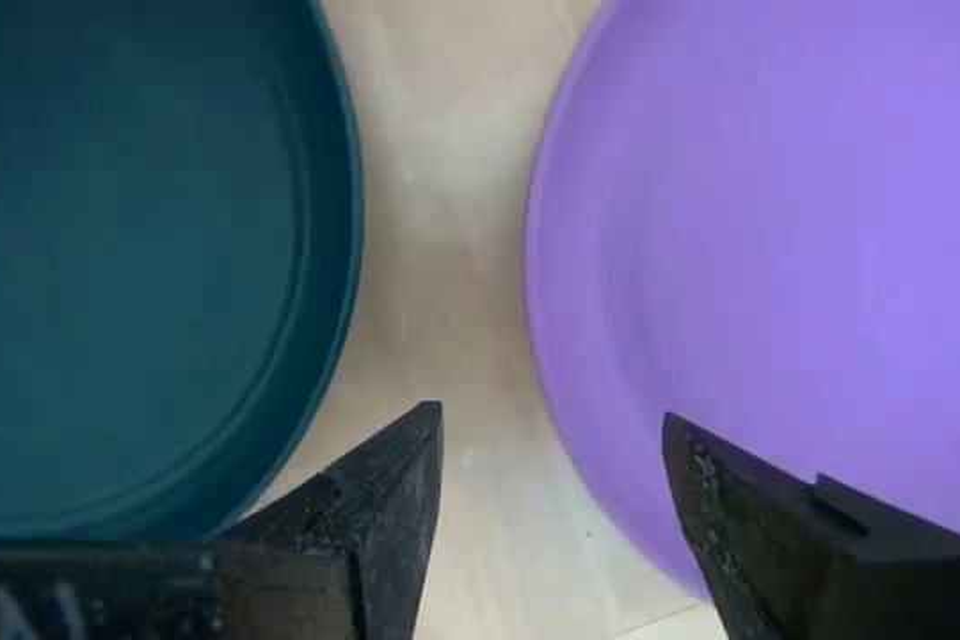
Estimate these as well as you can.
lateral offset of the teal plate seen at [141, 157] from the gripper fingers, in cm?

9.4 centimeters to the left to line up with the teal plate seen at [141, 157].

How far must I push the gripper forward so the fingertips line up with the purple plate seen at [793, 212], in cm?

Close to 4.9 centimeters.

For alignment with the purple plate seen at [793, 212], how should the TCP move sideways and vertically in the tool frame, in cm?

Slide 6.6 centimeters to the right and 3.1 centimeters up.

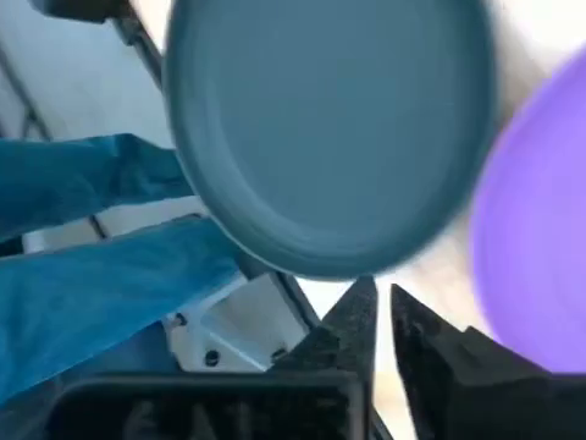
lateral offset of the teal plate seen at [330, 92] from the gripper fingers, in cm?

1.5 centimeters to the left to line up with the teal plate seen at [330, 92].

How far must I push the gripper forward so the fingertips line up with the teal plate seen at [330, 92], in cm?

Close to 13.0 centimeters.

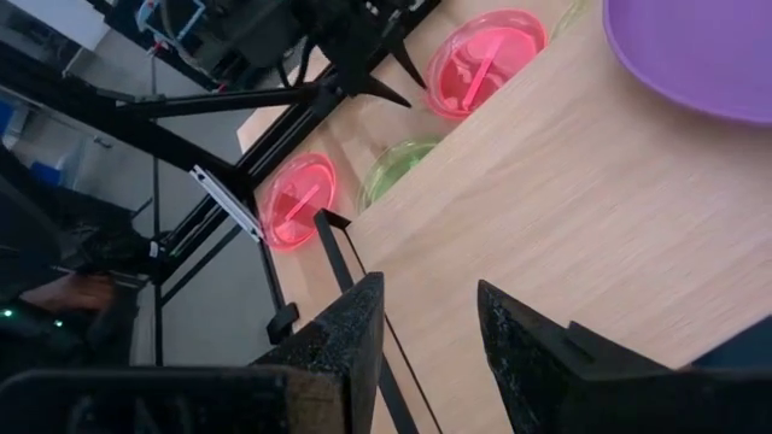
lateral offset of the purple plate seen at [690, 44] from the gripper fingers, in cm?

15.1 centimeters to the right to line up with the purple plate seen at [690, 44].

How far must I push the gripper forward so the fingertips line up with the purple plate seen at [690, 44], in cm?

Close to 13.1 centimeters.

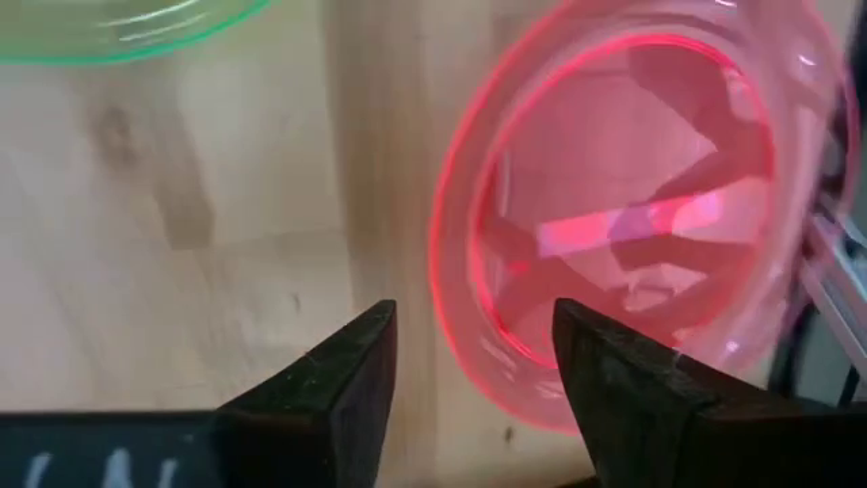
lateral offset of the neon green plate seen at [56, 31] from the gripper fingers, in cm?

9.6 centimeters to the left to line up with the neon green plate seen at [56, 31].

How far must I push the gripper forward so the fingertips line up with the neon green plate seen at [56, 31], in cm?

Close to 1.1 centimeters.

